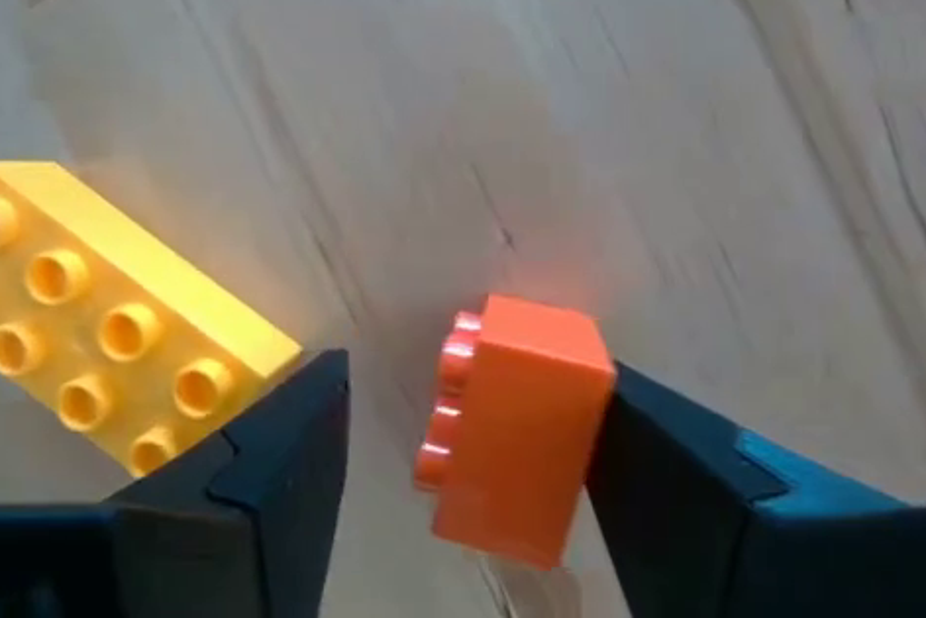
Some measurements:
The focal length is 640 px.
Prompt: If you listed the objects in the order a Hebrew reader scans a line, which comes last, the yellow block at column 102, row 344 or the orange block at column 522, row 424? Format: JSON
Response: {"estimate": "the yellow block"}

Prompt: If this photo were flipped left-to-right, would the orange block at column 522, row 424 be to the left or right of the yellow block at column 102, row 344? Format: JSON
Response: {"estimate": "left"}

